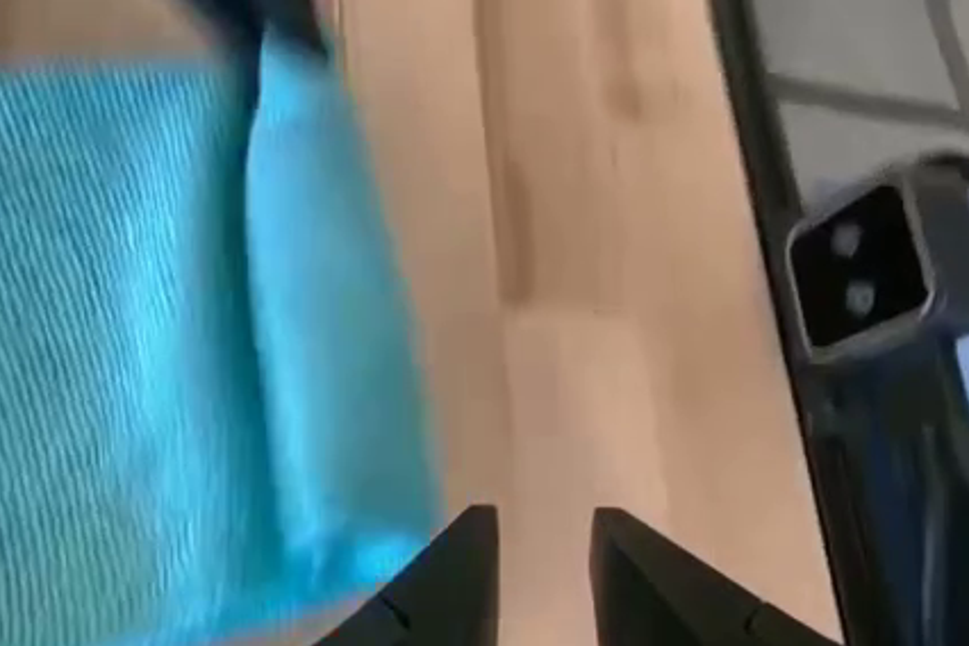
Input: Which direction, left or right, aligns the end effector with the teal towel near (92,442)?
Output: left
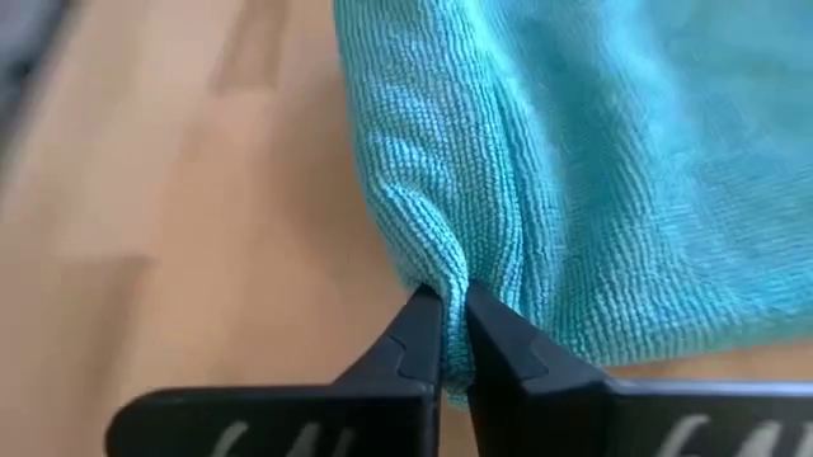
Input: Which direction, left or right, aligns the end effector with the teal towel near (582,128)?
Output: right
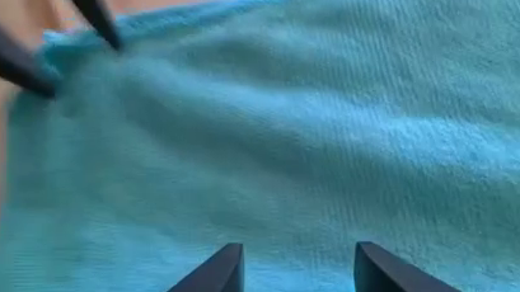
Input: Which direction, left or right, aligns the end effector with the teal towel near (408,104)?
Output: right
